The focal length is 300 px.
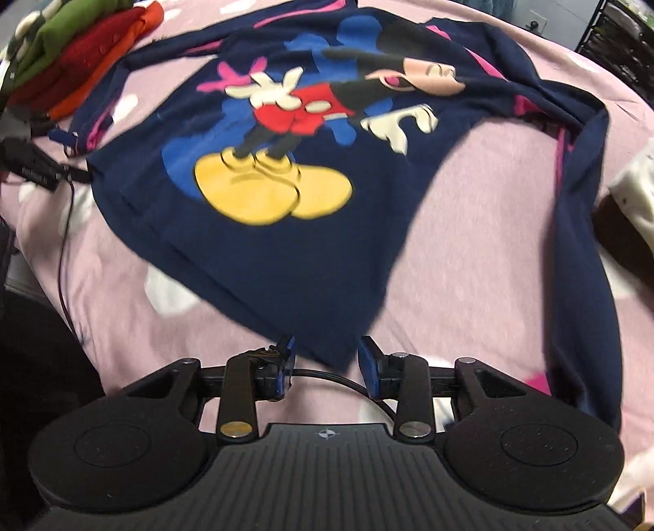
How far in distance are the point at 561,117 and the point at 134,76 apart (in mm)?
574

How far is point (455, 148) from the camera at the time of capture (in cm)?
21.7

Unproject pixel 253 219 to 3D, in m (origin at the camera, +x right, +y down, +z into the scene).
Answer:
(-0.055, -0.036, 0.218)

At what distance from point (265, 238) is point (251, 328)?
0.064m

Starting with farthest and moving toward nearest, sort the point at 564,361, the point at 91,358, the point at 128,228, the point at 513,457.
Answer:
the point at 128,228
the point at 91,358
the point at 564,361
the point at 513,457

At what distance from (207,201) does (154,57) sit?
1.118ft

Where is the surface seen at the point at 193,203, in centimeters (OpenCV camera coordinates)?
(-11.2, -5.3, 23.2)

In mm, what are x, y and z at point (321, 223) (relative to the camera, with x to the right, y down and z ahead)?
(-5, -30, 209)

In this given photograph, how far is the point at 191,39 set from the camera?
329mm

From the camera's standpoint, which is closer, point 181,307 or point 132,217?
point 181,307

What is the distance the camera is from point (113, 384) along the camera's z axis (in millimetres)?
189

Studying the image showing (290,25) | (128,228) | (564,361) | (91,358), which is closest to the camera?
(564,361)

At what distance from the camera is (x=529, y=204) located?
19.2 centimetres

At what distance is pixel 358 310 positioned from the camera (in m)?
0.181

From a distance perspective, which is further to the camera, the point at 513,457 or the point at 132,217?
the point at 132,217

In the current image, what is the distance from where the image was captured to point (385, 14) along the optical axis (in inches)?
11.11

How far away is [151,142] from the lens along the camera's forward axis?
0.272 meters

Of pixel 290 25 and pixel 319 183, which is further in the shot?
pixel 290 25

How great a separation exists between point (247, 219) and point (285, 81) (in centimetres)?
16.9

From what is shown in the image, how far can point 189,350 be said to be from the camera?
0.189 metres

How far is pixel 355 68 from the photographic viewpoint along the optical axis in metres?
0.266

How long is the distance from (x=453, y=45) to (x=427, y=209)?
224mm

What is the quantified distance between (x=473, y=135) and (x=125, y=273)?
1.039 feet
